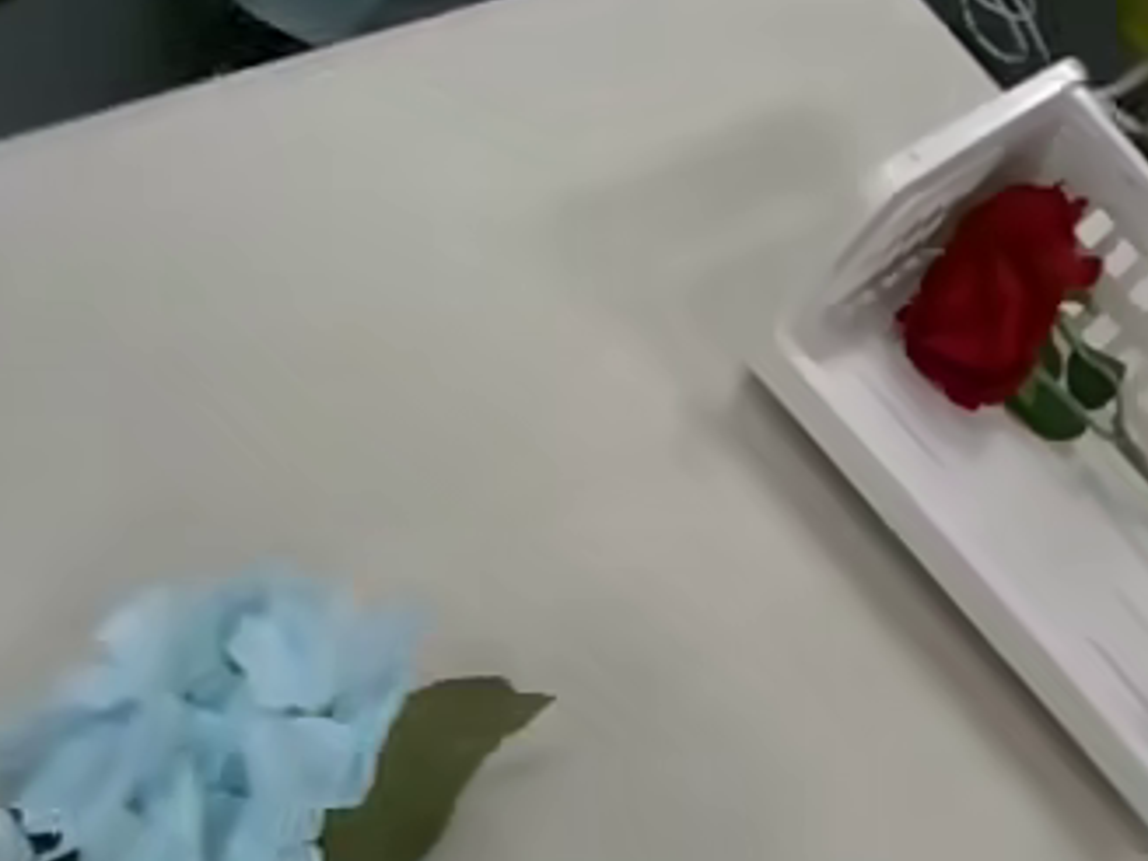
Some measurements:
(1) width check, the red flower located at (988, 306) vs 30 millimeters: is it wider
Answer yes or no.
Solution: yes
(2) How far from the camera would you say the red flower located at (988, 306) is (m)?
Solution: Approximately 0.707 meters.
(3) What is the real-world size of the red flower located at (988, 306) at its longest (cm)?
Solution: It comes to about 11.8 centimeters.
